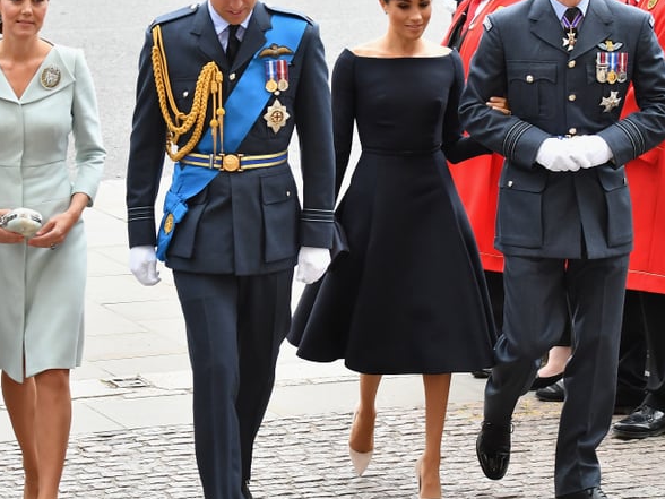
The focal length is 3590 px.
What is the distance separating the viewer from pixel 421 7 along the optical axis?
434 inches

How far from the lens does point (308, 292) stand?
11.8 meters

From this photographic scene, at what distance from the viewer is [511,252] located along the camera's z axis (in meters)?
11.2

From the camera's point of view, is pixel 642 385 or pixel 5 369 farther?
pixel 642 385

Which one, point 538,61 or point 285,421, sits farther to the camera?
point 285,421

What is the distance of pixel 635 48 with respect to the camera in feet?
36.5

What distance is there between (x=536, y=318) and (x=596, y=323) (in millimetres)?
186

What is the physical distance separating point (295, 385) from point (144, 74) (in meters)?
3.64

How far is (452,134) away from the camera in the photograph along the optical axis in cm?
1149

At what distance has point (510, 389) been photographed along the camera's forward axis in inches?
445

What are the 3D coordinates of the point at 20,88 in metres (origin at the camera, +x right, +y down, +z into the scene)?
(-0.91, -0.47, 10.49)

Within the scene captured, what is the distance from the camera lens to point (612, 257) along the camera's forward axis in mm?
11056

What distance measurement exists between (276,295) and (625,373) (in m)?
3.25

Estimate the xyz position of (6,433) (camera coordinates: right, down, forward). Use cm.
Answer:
(-115, 65, 1266)

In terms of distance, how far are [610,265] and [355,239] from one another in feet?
2.84

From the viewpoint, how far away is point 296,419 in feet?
43.1

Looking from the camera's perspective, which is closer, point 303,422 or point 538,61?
point 538,61

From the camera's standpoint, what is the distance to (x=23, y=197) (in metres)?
10.5

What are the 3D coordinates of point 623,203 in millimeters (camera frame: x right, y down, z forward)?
(900, -143, 11119)

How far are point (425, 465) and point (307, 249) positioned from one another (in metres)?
1.05

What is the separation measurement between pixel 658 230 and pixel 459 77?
5.89 feet
